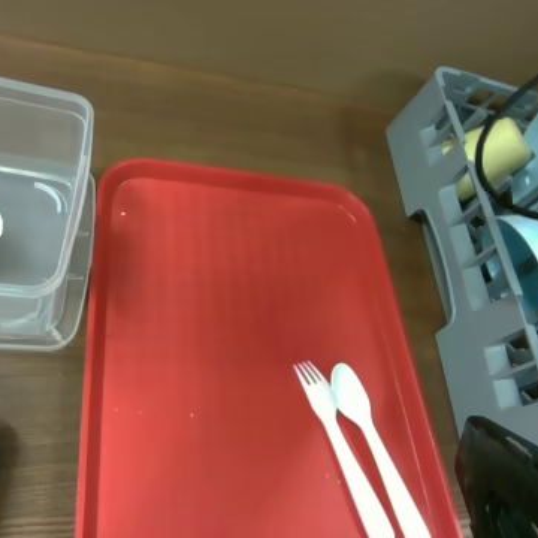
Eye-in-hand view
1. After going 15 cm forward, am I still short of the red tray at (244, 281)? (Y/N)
Y
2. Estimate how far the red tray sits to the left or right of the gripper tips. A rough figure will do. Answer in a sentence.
To line the gripper up with the red tray, it needs to move 2 cm right.
